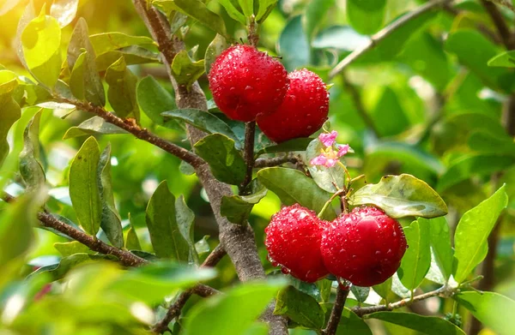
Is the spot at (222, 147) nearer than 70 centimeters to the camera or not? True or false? true
